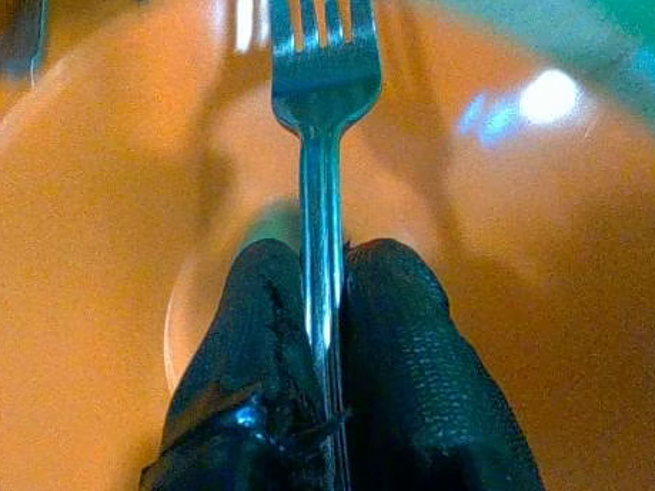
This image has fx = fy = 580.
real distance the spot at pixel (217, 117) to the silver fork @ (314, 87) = 62 millimetres
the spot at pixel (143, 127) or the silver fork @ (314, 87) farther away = the spot at pixel (143, 127)
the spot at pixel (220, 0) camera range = 160 millimetres
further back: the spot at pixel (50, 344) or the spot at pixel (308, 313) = the spot at pixel (50, 344)
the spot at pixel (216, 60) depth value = 164 millimetres
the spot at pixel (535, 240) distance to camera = 167 millimetres
